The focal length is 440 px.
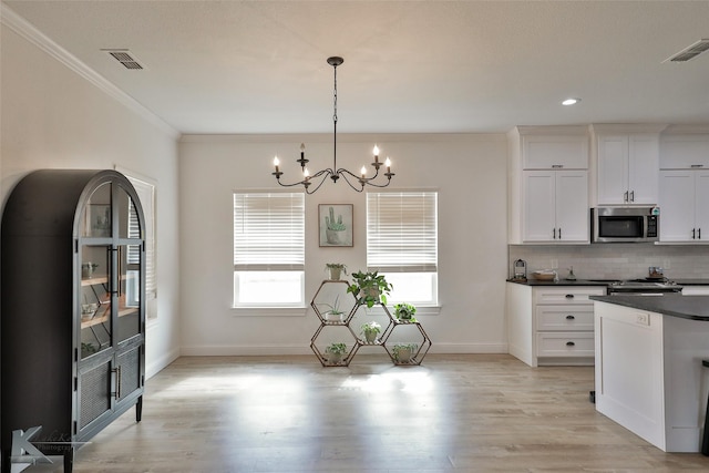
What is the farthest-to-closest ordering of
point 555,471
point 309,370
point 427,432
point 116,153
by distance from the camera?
1. point 309,370
2. point 116,153
3. point 427,432
4. point 555,471

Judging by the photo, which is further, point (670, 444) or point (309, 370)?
point (309, 370)

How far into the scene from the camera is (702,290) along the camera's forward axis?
4.96 metres

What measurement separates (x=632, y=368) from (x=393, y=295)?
2.81 m

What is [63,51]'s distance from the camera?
3.06 metres

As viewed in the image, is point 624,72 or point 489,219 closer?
point 624,72

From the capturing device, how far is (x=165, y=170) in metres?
5.05

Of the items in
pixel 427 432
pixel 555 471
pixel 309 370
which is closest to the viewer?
pixel 555 471

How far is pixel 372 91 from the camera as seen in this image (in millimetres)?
3906

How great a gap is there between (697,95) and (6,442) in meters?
5.98

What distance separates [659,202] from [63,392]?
20.0 ft

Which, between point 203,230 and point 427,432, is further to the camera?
point 203,230

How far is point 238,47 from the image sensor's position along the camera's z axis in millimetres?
3004

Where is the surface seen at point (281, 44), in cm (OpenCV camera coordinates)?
(-49, -129, 297)

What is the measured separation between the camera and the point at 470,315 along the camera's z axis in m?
5.52

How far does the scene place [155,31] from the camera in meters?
2.78

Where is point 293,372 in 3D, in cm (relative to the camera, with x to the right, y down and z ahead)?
(-65, 145, 469)

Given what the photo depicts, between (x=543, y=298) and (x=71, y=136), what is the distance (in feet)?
15.5

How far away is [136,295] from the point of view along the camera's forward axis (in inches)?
133

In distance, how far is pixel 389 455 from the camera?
285cm

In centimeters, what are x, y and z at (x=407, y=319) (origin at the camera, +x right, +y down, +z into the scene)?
(61, 97, 515)

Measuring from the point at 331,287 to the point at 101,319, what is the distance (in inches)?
116

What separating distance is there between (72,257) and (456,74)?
3.01 metres
